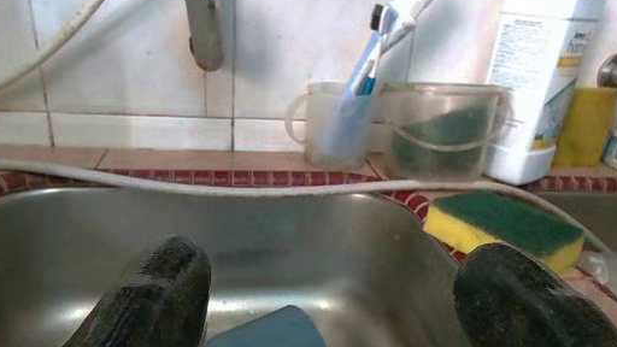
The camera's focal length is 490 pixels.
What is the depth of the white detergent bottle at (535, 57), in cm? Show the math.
Real span ~ 8.1 cm
Endpoints: (496, 45), (578, 72)
Span in the image = sqrt((578 - 496)**2 + (72 - 45)**2) = 86 px
Distance from the camera = focal length * real span / span in the image = 490 * 8.1 / 86 = 46.2 cm
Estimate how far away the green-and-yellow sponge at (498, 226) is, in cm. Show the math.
Real span ~ 11.3 cm
Endpoints: (428, 212), (583, 244)
Span in the image = sqrt((583 - 428)**2 + (244 - 212)**2) = 158 px
Distance from the camera = focal length * real span / span in the image = 490 * 11.3 / 158 = 35.0 cm
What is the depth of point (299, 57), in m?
0.502
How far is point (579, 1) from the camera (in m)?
0.422
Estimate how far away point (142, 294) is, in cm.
7.4
